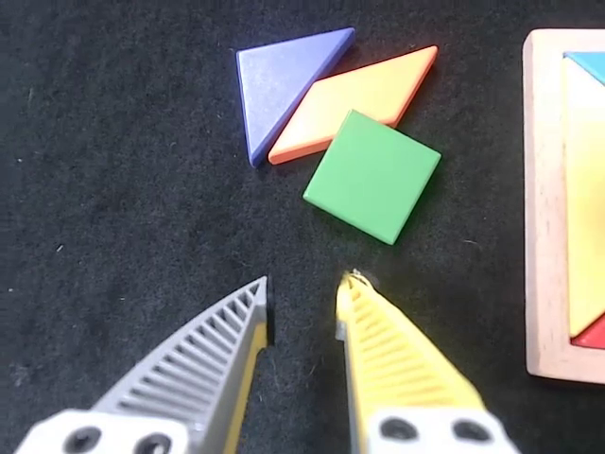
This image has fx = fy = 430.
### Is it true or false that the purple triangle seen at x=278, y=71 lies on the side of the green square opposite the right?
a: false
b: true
b

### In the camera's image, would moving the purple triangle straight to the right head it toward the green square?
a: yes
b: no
a

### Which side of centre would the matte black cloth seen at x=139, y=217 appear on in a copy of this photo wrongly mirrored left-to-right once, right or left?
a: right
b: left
a

